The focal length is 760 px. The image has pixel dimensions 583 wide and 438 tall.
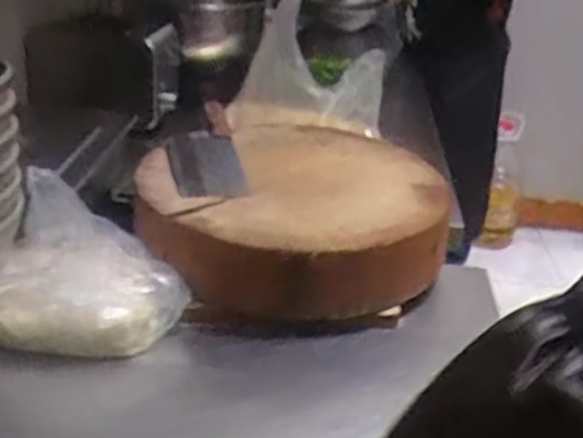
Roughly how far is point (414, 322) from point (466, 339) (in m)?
0.064

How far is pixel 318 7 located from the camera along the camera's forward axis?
177.7 cm

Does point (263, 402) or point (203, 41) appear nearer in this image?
point (263, 402)

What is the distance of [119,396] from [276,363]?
168mm

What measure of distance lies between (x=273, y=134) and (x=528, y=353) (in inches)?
35.42

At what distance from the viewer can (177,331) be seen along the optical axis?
2.842 feet

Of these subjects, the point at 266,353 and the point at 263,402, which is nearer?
the point at 263,402

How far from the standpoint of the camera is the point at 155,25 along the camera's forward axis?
1.307 m

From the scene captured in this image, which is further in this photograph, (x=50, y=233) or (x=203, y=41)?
(x=203, y=41)

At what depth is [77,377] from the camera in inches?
31.50

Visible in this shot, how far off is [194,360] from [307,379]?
0.132 metres

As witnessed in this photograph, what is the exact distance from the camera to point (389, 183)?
99.6 centimetres

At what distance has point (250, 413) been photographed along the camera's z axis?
74.0 centimetres

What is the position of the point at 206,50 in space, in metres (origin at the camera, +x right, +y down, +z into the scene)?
(-0.174, -0.344, 1.555)

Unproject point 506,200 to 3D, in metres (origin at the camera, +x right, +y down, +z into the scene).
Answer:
(0.712, -0.062, 2.532)

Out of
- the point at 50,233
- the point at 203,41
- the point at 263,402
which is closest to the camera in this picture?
the point at 263,402

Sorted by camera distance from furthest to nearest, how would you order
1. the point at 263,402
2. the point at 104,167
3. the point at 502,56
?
the point at 502,56
the point at 104,167
the point at 263,402

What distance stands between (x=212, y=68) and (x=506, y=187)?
127.6 centimetres

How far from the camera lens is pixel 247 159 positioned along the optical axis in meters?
1.033

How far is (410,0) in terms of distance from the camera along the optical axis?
6.205ft

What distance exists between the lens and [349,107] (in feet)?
4.143

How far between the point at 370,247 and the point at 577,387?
2.005 ft

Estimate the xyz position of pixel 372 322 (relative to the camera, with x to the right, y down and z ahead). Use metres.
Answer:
(0.095, 0.121, 0.894)
